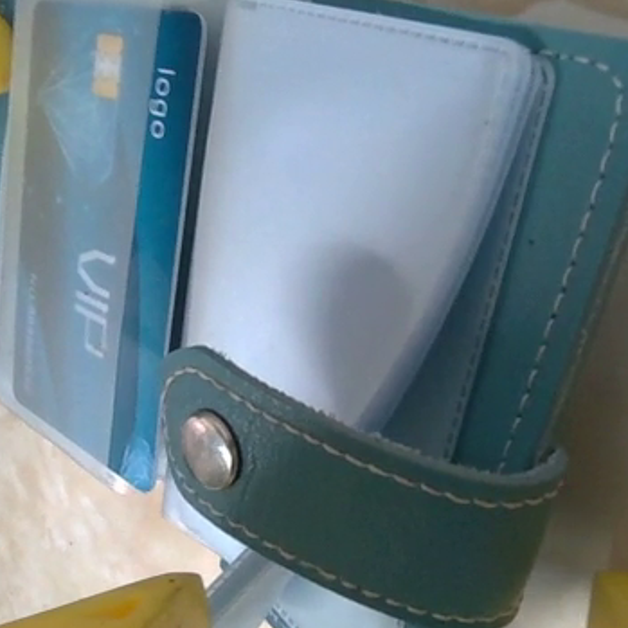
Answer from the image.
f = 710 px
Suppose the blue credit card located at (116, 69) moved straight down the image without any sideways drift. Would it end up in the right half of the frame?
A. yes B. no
B
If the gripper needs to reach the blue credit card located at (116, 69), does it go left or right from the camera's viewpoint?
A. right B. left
B
